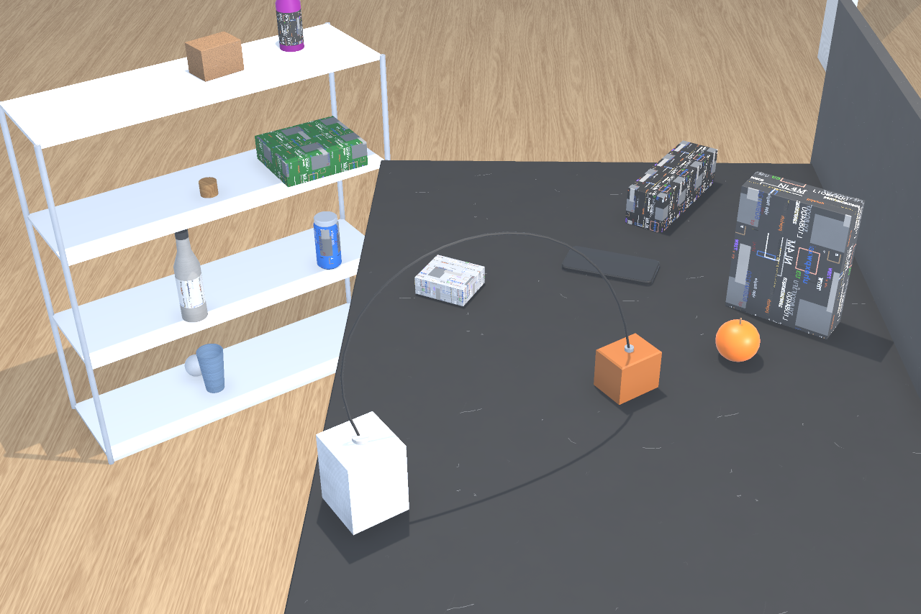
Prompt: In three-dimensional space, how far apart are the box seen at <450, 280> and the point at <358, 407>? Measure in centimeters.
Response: 30 centimeters.

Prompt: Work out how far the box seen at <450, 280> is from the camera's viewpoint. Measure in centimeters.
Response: 181 centimeters.

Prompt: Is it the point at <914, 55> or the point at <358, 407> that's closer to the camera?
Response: The point at <358, 407>.

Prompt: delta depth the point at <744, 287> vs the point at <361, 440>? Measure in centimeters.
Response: 39 centimeters.

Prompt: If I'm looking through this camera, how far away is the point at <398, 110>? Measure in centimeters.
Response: 438 centimeters.

